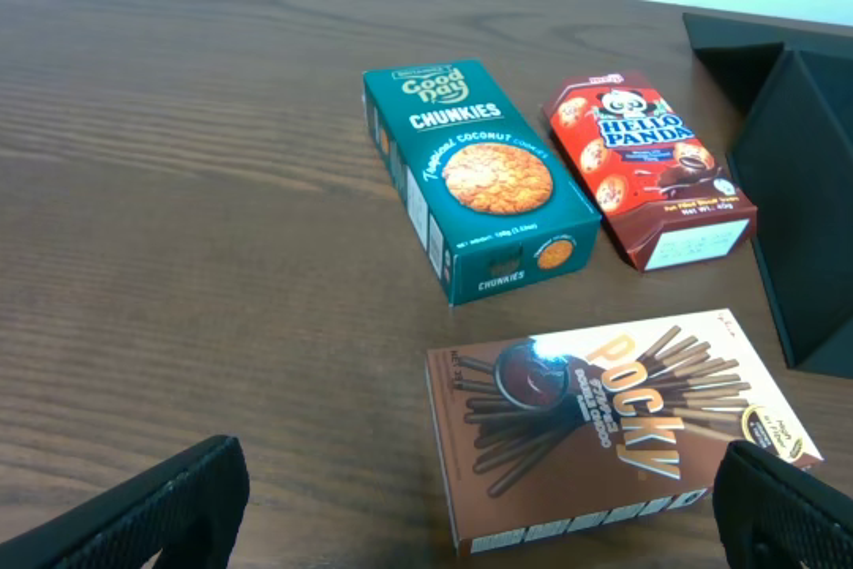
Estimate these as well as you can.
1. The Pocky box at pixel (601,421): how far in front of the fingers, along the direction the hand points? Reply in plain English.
3.5 in more.
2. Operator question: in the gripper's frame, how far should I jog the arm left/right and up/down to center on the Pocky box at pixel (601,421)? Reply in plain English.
You'd move 2.0 in to the right and 2.6 in down.
